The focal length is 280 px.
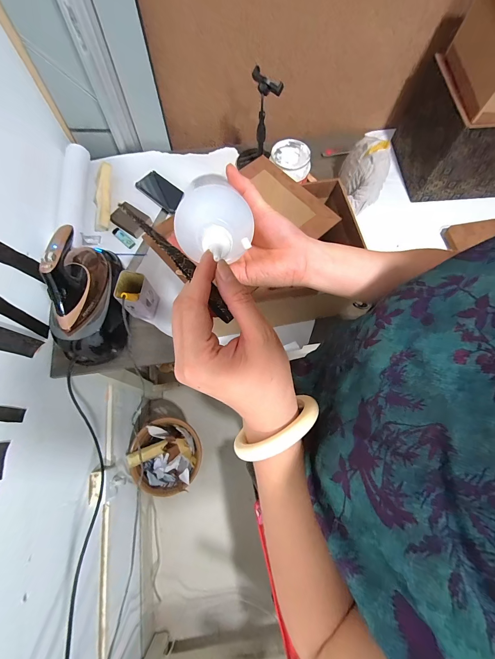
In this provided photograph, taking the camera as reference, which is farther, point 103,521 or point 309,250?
point 103,521

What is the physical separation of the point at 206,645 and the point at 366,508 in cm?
134.9

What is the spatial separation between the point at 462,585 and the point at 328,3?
42.29 inches

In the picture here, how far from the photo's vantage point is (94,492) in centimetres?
77.4

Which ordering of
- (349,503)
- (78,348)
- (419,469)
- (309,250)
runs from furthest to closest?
(78,348), (309,250), (349,503), (419,469)

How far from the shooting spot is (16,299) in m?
0.609

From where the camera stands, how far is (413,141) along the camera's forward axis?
34.80 inches

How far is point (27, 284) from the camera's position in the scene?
63.9cm

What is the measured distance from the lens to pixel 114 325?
26.93 inches

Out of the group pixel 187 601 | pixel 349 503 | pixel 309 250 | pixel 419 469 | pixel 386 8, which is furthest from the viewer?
pixel 187 601

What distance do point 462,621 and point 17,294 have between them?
79.8 cm

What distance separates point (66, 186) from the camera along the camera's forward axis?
890 mm

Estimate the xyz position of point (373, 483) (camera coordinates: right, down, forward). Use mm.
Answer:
(78, 96, 174)

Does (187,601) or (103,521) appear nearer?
(103,521)

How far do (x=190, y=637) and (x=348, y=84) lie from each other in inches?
76.85

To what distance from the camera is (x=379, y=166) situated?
0.730 metres

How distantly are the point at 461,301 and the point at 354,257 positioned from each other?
141 mm

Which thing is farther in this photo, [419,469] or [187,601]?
[187,601]

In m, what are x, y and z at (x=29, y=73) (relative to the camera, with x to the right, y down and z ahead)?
(-0.569, -0.669, 0.729)

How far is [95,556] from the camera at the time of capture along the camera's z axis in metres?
0.856

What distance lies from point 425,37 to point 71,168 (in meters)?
1.098

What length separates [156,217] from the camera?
813mm

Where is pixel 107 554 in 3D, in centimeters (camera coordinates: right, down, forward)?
(-41.8, 67.1, 83.0)
